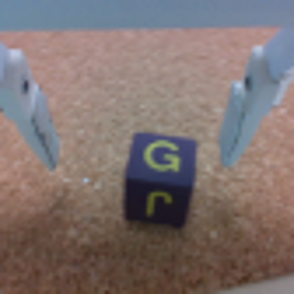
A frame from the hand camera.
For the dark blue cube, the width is 3.2 cm.
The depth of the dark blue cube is 18.1 cm.
